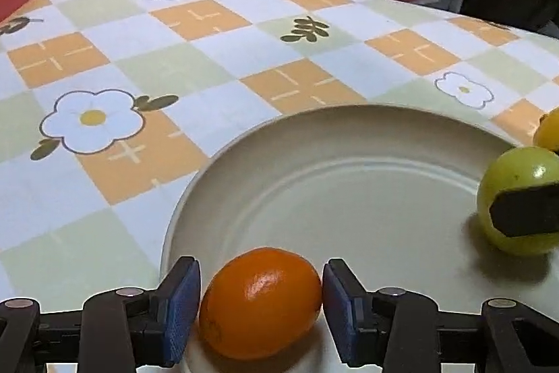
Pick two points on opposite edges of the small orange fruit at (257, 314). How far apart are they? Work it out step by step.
True size ≈ 3.8 cm
Edge pixels: (242, 362), (280, 248)
Size in pixels = sqrt((280 - 242)^2 + (362 - 248)^2) = 120 px
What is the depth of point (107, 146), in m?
0.247
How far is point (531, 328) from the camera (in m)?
0.083
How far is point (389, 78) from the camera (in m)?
0.322
